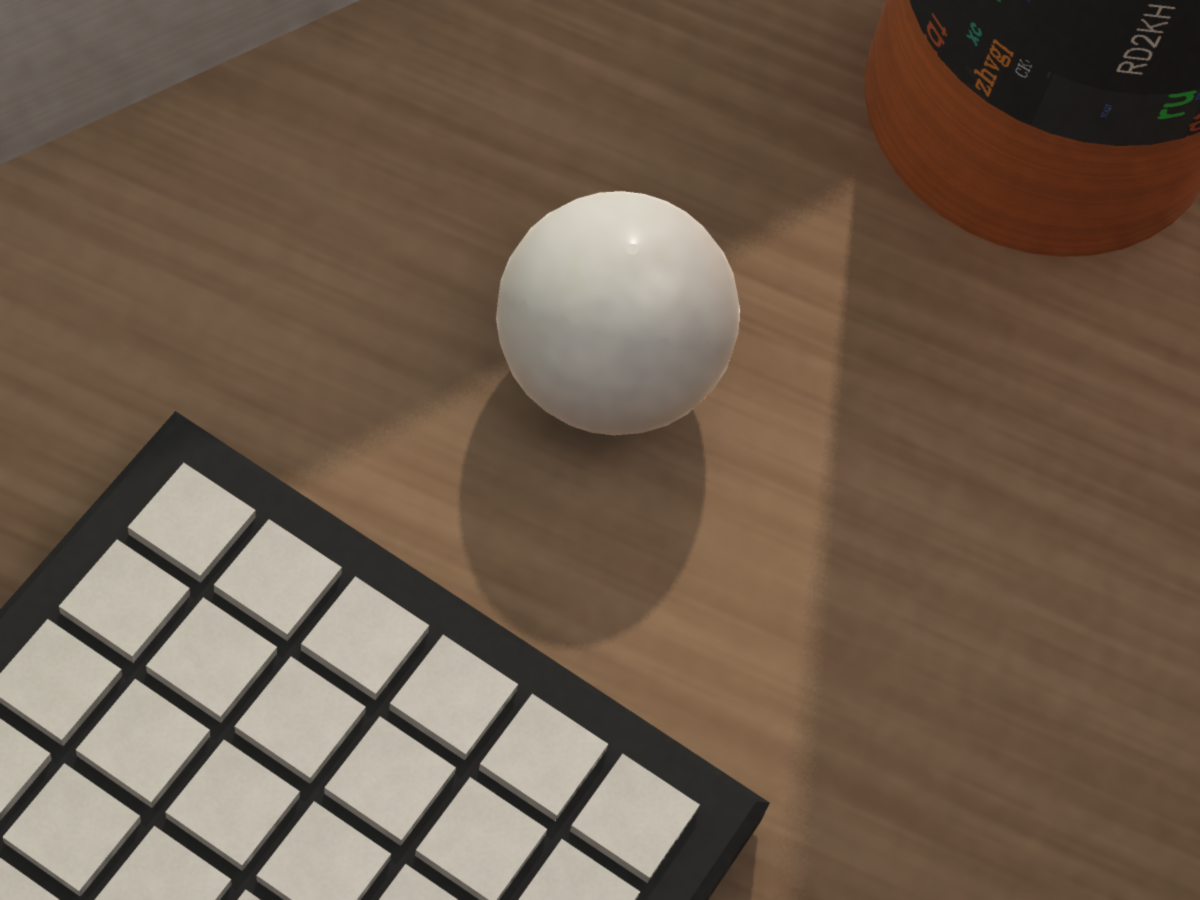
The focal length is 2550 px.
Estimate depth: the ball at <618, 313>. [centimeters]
45.4 centimeters
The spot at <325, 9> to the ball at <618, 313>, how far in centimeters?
11.6 centimeters
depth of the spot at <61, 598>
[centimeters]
44.8 centimeters
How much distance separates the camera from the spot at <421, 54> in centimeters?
52.7 centimeters
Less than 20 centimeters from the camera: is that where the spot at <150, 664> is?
Nope
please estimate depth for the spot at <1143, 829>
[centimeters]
46.5 centimeters
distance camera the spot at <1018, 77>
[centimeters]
47.7 centimeters
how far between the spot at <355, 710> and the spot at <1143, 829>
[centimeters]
14.5 centimeters
